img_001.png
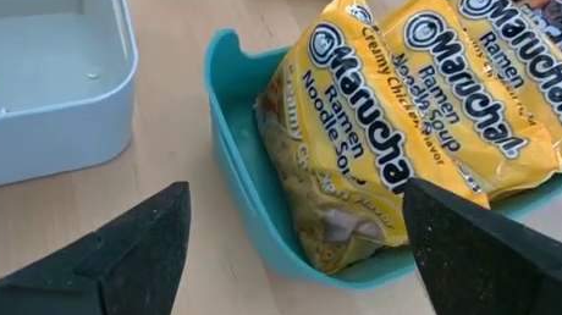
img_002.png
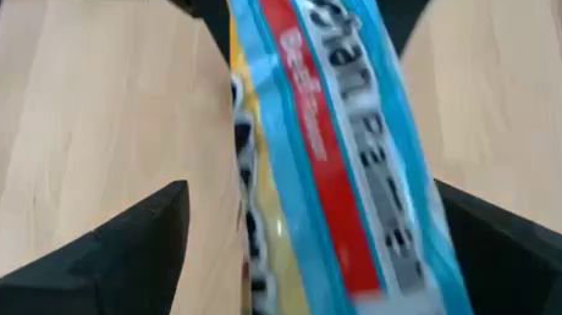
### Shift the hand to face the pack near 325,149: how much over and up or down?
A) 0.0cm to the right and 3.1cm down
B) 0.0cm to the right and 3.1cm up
B

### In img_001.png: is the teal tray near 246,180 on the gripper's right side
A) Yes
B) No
B

